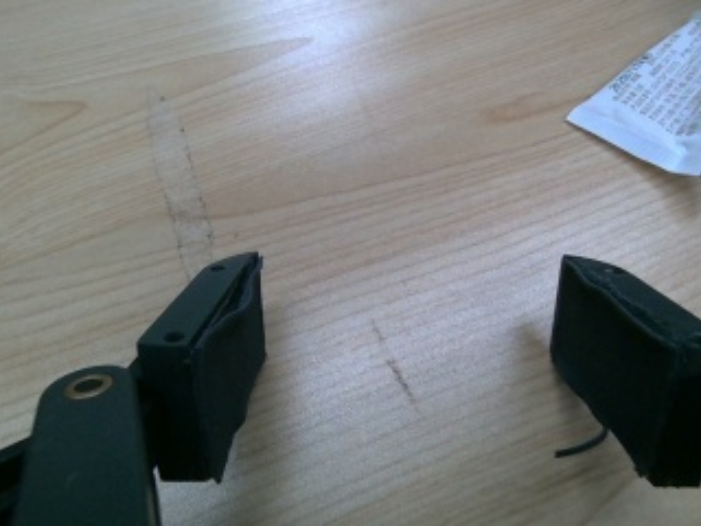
Input: Please give distance of pixel 106,301 from the sachet at 693,99. [m]
Output: roughly 0.167 meters
Input: Where along the depth axis is the sachet at 693,99, counting from the camera, in m?
Output: roughly 0.131 meters
Input: which of pixel 106,301 and pixel 281,134 does the camera see from farther away
Output: pixel 281,134
Input: Which is the more faraway one, pixel 23,101 or pixel 496,191?
Output: pixel 23,101
Input: Checking: how far is pixel 496,163 from my camera right now, in m?
Output: roughly 0.131 meters
Input: From the camera, how far is pixel 472,408, in m?
Output: roughly 0.101 meters
Input: Roughly how far is pixel 281,134 from pixel 23,101 in the actual scene, in m?
Output: roughly 0.082 meters
